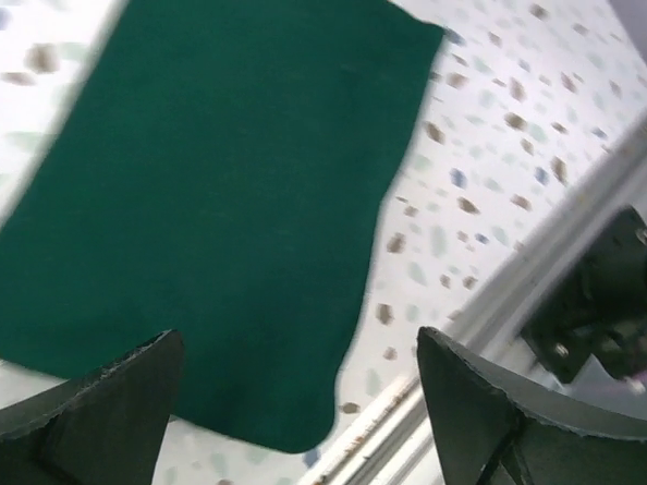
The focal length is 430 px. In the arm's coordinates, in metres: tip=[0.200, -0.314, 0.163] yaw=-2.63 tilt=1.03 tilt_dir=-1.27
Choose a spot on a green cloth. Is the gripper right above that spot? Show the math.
Green cloth: at (202, 201)
Going straight down, the gripper lands at: (253, 334)
Error right in the picture ≈ -0.031 m
Error up in the picture ≈ 0.072 m
Picture right, in the arm's axes = (cos(yaw), sin(yaw)) = (cos(-2.63), sin(-2.63)) = (-0.872, -0.490)
Picture up, in the arm's axes = (-sin(yaw), cos(yaw)) = (0.490, -0.872)
Move = error right × picture right + error up × picture up = -0.031 × (-0.872, -0.490) + 0.072 × (0.490, -0.872) = (0.062, -0.048) m
Target = tip + move = (0.200, -0.314) + (0.062, -0.048) = (0.262, -0.362) m
Length of the move = √(0.062² + (-0.048)²) = 0.078 m
Lined up (within 0.02 m)? 0.078 ≥ 0.02, so no
